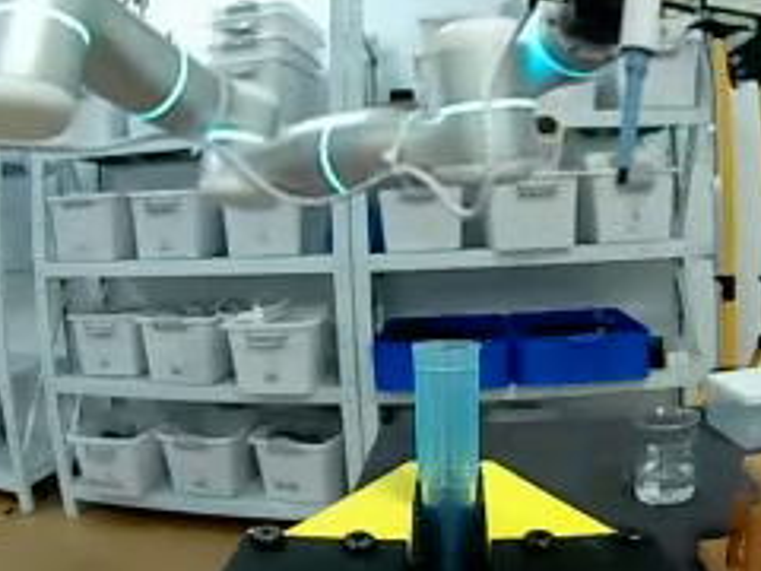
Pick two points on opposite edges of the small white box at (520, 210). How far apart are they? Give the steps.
Physical size ≈ 25.5 cm
Opposite edges: (489, 210), (575, 210)
Apparent size = 575 − 489 = 86 px
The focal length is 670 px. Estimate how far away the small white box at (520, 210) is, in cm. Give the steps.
Depth = focal length × physical size ÷ apparent size = 670 × 25.5 ÷ 86 = 198.7 cm
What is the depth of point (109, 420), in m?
2.398
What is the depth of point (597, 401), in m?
2.351
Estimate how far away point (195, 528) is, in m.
2.085
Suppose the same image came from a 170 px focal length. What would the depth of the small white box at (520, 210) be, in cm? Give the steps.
Depth = focal length × physical size ÷ apparent size = 170 × 25.5 ÷ 86 = 50.4 cm
